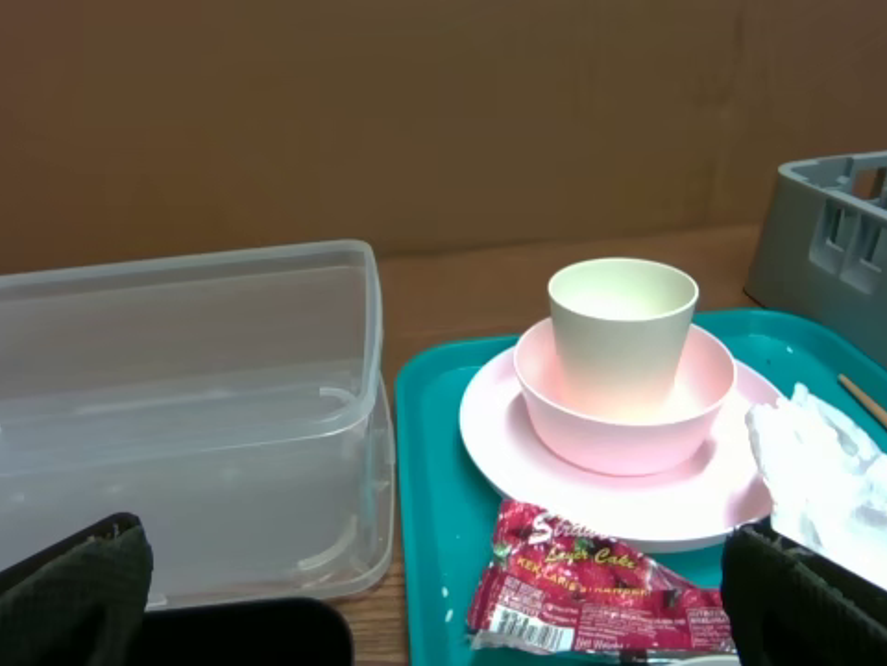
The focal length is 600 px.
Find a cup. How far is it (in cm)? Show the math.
Pixel: (621, 333)
Opposite edges: (551, 308), (682, 346)
Apparent size = sqrt((682 - 551)^2 + (346 - 308)^2) = 136 px
Real size ≈ 6.8 cm
Distance from the camera = focal length * real size / apparent size = 600 * 6.8 / 136 = 30.0 cm
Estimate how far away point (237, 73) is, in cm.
51.5
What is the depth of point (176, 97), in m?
0.52
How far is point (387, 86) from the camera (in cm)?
53.0
